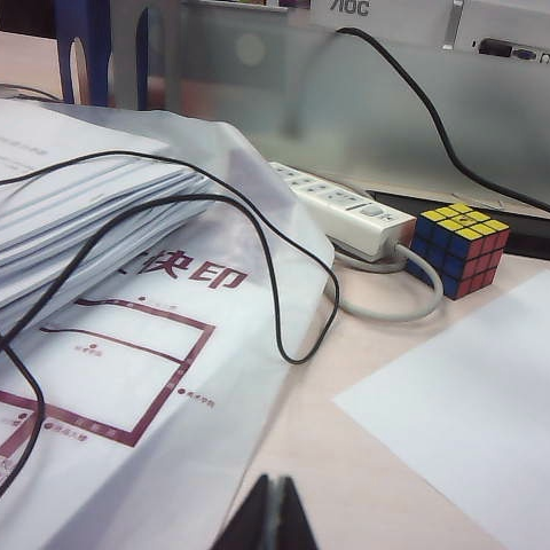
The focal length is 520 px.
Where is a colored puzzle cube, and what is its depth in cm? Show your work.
Position in the image: (457, 237)
Edge pixels: (413, 235), (497, 265)
Size in the image = √((497 − 413)² + (265 − 235)²) = 89 px
Actual size ≈ 7.7 cm
Depth = focal length × actual size ÷ size in the image = 520 × 7.7 ÷ 89 = 45.0 cm
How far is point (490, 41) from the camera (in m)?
0.714
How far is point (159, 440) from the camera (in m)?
0.257
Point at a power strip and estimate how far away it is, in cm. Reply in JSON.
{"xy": [368, 228], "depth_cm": 44.9}
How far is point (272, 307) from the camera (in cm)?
35.1
